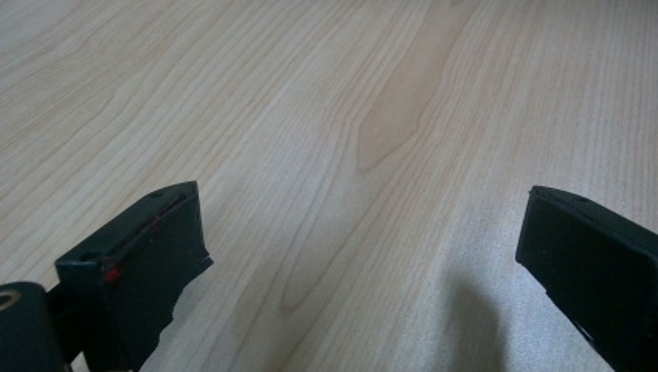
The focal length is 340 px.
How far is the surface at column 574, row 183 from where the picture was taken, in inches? Approx. 5 in
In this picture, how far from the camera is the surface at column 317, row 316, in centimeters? Approx. 11 cm
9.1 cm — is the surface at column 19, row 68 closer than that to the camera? No
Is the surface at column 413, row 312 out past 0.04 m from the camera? Yes
